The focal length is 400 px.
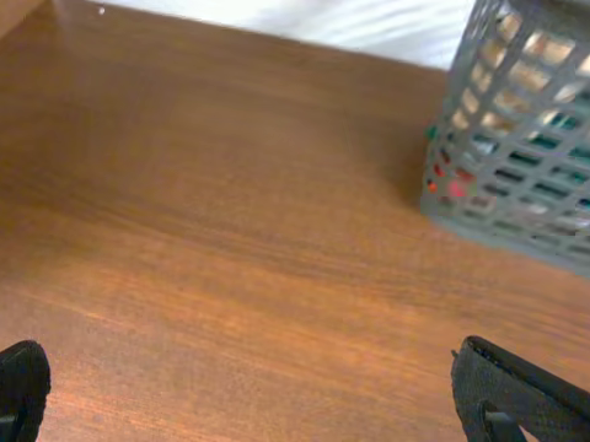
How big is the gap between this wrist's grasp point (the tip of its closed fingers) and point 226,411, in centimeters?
28.2

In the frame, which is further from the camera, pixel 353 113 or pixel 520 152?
pixel 353 113

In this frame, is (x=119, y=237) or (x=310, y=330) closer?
(x=310, y=330)

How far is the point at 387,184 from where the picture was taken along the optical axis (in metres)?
0.506

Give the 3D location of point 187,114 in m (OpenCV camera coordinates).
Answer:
(-0.148, -0.146, 0.538)

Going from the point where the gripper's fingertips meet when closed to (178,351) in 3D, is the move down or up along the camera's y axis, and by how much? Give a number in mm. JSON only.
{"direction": "down", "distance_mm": 88}

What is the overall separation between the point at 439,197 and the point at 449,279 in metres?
0.089

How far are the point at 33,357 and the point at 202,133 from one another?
46.7 centimetres

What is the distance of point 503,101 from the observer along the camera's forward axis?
30.8 centimetres

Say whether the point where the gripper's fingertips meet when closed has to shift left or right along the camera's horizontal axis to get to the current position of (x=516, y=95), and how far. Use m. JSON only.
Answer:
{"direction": "right", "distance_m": 0.167}

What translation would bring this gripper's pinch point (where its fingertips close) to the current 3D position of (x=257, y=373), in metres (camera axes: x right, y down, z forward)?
(-0.026, 0.105, 0.266)

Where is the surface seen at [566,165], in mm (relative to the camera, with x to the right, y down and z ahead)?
(211, -44, 328)

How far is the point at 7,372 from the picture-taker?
0.074 metres

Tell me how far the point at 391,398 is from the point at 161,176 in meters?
0.346

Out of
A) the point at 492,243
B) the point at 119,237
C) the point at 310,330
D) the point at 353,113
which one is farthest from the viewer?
the point at 353,113

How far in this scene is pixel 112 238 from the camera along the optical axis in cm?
41.9

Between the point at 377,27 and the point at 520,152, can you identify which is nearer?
the point at 520,152

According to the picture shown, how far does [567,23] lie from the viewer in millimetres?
249

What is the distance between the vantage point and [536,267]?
46.1cm

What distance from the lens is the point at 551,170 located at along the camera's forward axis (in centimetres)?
34.2

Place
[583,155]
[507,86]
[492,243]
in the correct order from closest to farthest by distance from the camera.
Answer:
[507,86]
[583,155]
[492,243]

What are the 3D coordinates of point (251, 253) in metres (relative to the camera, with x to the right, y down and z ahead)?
(-0.048, 0.035, 0.429)

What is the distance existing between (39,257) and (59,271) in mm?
30

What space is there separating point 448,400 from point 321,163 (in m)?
0.295

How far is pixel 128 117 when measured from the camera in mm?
523

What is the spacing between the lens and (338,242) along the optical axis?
0.450 meters

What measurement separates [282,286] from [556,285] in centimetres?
29.7
